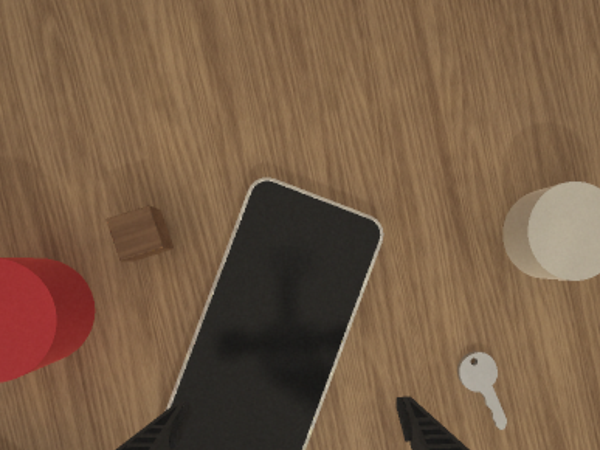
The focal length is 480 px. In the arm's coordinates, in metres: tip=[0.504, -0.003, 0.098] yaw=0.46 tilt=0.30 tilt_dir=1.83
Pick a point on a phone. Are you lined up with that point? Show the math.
Phone: pixel (272, 334)
Where the gripper would land: (293, 353)
Offset right in the image ≈ -0.011 m
Offset up in the image ≈ 0.010 m
Image right, in the arm's axes = (cos(yaw), sin(yaw)) = (cos(0.46), sin(0.46)) = (0.896, 0.444)
Image up, in the arm's axes = (-sin(yaw), cos(yaw)) = (-0.444, 0.896)
Move = offset right * image right + offset up * image up = -0.011 * (0.896, 0.444) + 0.010 * (-0.444, 0.896) = (-0.014, 0.004) m
New position = tip + move = (0.504, -0.003) + (-0.014, 0.004) = (0.490, 0.001) m
Length of the move = sqrt((-0.014)^2 + 0.004^2) = 0.015 m
Lined up (within 0.02 m)? 0.015 < 0.02, so yes
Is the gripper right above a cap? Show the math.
Cap: pixel (563, 231)
Where the gripper would land: (293, 353)
Offset right in the image ≈ 0.131 m
Offset up in the image ≈ 0.058 m
Image right, in the arm's axes = (cos(yaw), sin(yaw)) = (cos(0.46), sin(0.46)) = (0.896, 0.444)
Image up, in the arm's axes = (-sin(yaw), cos(yaw)) = (-0.444, 0.896)
Move = offset right * image right + offset up * image up = 0.131 * (0.896, 0.444) + 0.058 * (-0.444, 0.896) = (0.092, 0.110) m
New position = tip + move = (0.504, -0.003) + (0.092, 0.110) = (0.596, 0.107) m
Length of the move = sqrt(0.092^2 + 0.110^2) = 0.143 m
Lined up (within 0.02 m)? 0.143 >= 0.02, so no
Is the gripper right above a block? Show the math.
Block: pixel (140, 233)
Where the gripper would land: (293, 353)
Offset right in the image ≈ -0.070 m
Offset up in the image ≈ 0.061 m
Image right, in the arm's axes = (cos(yaw), sin(yaw)) = (cos(0.46), sin(0.46)) = (0.896, 0.444)
Image up, in the arm's axes = (-sin(yaw), cos(yaw)) = (-0.444, 0.896)
Move = offset right * image right + offset up * image up = -0.070 * (0.896, 0.444) + 0.061 * (-0.444, 0.896) = (-0.090, 0.024) m
New position = tip + move = (0.504, -0.003) + (-0.090, 0.024) = (0.414, 0.021) m
Length of the move = sqrt((-0.090)^2 + 0.024^2) = 0.093 m
Lined up (within 0.02 m)? 0.093 >= 0.02, so no
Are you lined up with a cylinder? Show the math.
Cylinder: pixel (6, 317)
Where the gripper would land: (293, 353)
Offset right in the image ≈ -0.119 m
Offset up in the image ≈ 0.026 m
Image right, in the arm's axes = (cos(yaw), sin(yaw)) = (cos(0.46), sin(0.46)) = (0.896, 0.444)
Image up, in the arm's axes = (-sin(yaw), cos(yaw)) = (-0.444, 0.896)
Move = offset right * image right + offset up * image up = -0.119 * (0.896, 0.444) + 0.026 * (-0.444, 0.896) = (-0.118, -0.030) m
New position = tip + move = (0.504, -0.003) + (-0.118, -0.030) = (0.386, -0.033) m
Length of the move = sqrt((-0.118)^2 + (-0.030)^2) = 0.122 m
Lined up (within 0.02 m)? 0.122 >= 0.02, so no
